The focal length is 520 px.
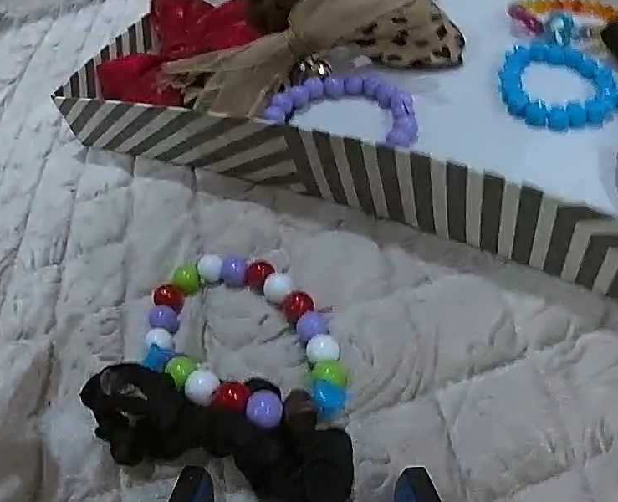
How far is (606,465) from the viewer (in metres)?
0.112

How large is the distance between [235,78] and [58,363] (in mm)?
139

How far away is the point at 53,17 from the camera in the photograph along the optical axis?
0.456m

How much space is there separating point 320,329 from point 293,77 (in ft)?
0.423

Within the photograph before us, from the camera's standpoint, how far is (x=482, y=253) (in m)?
0.163

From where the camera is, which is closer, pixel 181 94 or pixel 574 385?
pixel 574 385

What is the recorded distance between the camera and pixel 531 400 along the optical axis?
129mm

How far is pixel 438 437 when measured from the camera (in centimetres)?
12.7

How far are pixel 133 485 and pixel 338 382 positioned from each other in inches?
2.64

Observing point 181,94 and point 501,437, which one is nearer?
point 501,437

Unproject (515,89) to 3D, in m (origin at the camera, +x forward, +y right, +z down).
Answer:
(0.203, 0.088, -0.073)

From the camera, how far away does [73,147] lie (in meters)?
0.267

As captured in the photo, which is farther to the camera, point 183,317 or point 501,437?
point 183,317

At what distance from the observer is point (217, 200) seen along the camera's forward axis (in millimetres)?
206

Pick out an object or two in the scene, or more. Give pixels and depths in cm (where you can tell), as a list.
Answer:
- striped tray (375,185): 16.5 cm
- black scrunchie (225,427): 12.1 cm
- multicoloured bead bracelet (246,335)

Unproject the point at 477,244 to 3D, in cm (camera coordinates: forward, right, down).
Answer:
(16.1, 5.4, -0.3)

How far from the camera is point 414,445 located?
127 mm

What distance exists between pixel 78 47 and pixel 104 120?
20.7 centimetres
